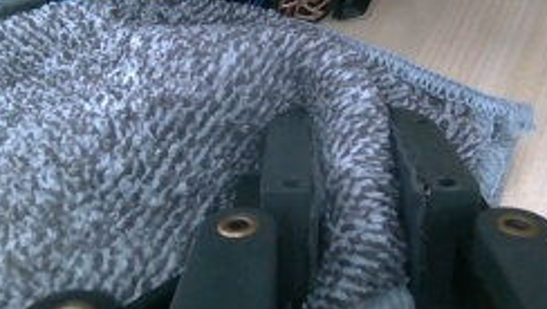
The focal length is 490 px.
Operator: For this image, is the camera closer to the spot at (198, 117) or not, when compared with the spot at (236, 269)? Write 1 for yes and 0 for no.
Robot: 0
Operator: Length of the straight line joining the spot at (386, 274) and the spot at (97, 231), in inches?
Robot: The distance is about 1.9 inches.
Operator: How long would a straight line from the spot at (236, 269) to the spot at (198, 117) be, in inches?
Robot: Estimated: 1.4 inches.
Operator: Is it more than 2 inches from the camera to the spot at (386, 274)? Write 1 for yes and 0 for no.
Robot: 1
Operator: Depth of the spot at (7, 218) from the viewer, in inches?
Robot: Its depth is about 3.2 inches.
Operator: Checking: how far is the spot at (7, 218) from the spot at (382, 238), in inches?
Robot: The distance is about 2.4 inches.
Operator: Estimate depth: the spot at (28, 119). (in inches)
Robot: Somewhere near 3.6 inches.
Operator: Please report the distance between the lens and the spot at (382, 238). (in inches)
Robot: Maybe 3.1 inches.
